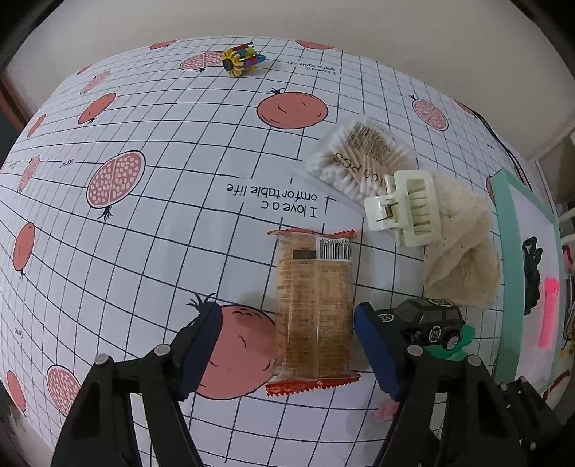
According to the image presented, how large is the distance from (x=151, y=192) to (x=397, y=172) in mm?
181

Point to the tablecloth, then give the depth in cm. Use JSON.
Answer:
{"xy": [142, 252], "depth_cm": 13.7}

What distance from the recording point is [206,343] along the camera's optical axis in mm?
86

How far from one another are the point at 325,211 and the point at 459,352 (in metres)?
0.150

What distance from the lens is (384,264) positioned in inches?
5.89

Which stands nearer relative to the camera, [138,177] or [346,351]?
[346,351]

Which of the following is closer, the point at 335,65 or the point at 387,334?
the point at 387,334

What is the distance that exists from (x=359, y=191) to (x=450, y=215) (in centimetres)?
7.7

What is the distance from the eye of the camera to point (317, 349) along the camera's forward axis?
0.350ft

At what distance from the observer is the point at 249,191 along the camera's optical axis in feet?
0.524

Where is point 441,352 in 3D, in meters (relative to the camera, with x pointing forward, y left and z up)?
(0.102, -0.099, -0.073)

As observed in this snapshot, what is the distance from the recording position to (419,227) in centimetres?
13.0

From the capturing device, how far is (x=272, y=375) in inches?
4.61

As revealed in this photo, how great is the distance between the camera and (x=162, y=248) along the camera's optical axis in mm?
139

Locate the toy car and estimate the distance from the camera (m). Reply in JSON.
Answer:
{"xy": [430, 322], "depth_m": 0.103}

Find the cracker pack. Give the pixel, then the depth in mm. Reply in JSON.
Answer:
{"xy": [314, 307], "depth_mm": 113}

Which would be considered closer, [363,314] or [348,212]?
[363,314]

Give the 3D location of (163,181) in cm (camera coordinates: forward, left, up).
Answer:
(15.8, 9.9, 4.3)

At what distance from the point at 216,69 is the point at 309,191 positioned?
21.8cm

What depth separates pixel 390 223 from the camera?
13.0 centimetres
